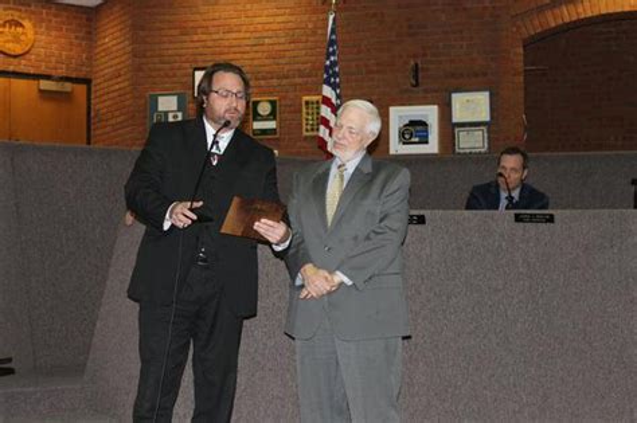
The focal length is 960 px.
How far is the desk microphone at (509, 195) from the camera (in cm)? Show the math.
Opposite edges: (501, 172), (510, 208)
True size across the view ≈ 24.1 cm
Apparent size = √((510 - 501)² + (208 - 172)²) = 37 px
Depth = focal length × true size / apparent size = 960 × 24.1 / 37 = 625.3 cm
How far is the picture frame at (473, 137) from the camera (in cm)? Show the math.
Opposite edges: (454, 139), (488, 139)
True size across the view ≈ 34.1 cm
Apparent size = 488 - 454 = 34 px
Depth = focal length × true size / apparent size = 960 × 34.1 / 34 = 962.8 cm
